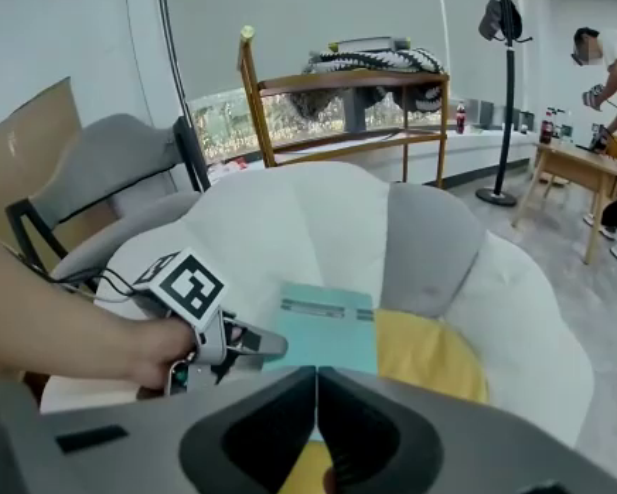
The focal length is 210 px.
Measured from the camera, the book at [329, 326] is 0.338 m away.
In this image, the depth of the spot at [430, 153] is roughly 1.234 m.
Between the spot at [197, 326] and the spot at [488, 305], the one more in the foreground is the spot at [197, 326].
